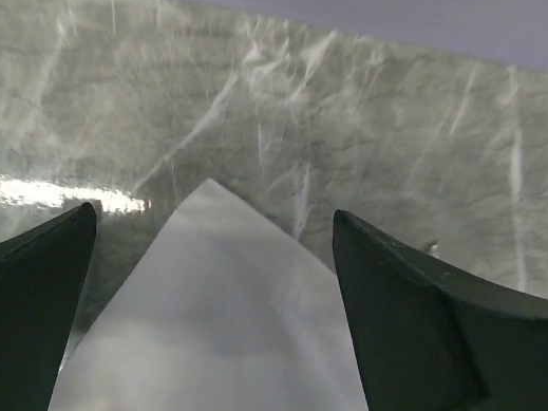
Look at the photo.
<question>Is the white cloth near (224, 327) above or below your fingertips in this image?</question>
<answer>below</answer>
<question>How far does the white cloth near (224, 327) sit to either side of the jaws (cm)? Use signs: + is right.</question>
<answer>0.5</answer>
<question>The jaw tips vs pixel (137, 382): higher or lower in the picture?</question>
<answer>higher</answer>
